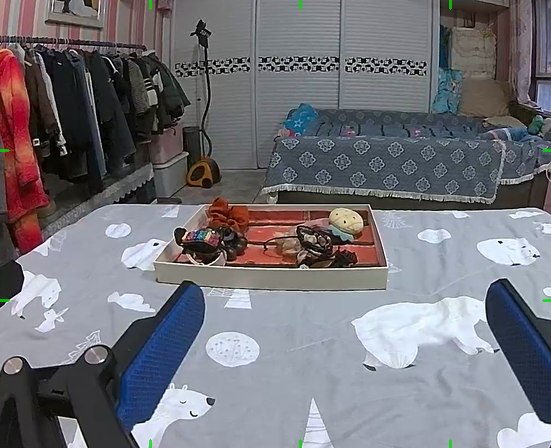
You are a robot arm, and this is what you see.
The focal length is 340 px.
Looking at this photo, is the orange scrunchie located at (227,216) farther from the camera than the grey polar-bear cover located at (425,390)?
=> yes
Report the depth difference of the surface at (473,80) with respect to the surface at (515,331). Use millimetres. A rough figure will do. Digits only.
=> 3119
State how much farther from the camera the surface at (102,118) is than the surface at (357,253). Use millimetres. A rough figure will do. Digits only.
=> 1265
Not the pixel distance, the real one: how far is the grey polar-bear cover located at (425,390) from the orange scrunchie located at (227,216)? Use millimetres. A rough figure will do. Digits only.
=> 471
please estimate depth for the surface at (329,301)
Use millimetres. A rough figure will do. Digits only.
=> 436
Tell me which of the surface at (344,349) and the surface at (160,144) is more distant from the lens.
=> surface at (160,144)
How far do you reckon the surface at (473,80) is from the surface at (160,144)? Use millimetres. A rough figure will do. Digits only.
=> 3441
